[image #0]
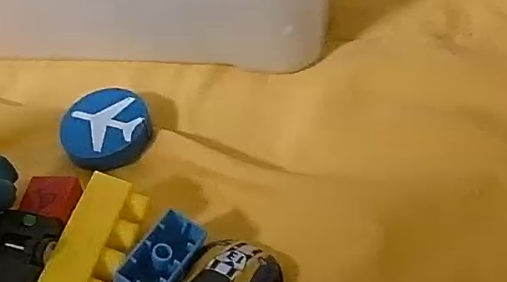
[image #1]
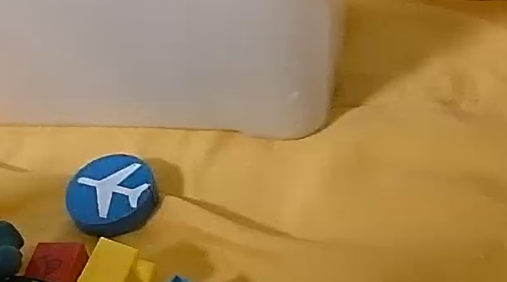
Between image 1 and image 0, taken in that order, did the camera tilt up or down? Down
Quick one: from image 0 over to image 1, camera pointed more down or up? Up
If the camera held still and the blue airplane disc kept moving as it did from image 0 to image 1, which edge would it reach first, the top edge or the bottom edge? The bottom edge
